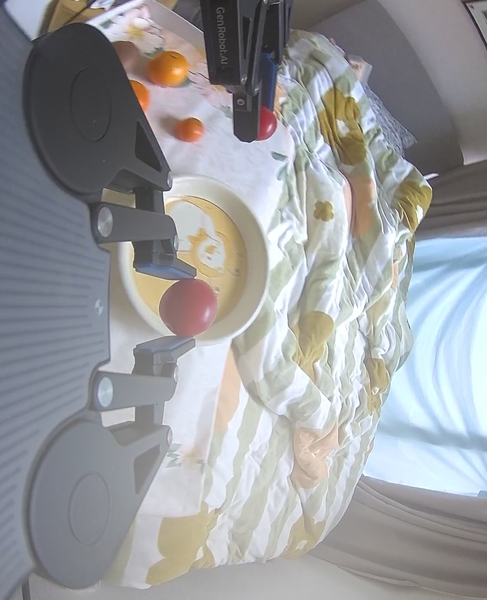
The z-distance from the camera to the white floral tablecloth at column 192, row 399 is 0.342 meters.
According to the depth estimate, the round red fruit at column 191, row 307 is 0.131 meters from the camera.
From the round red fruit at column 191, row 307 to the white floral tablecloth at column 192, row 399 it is 0.247 meters.
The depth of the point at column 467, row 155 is 1.144 meters.
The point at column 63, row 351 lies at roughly 0.046 meters from the camera.
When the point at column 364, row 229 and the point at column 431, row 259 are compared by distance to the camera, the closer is the point at column 364, row 229.
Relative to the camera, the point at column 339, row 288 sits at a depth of 0.804 meters.
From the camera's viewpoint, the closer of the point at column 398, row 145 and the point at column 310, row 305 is the point at column 310, row 305.
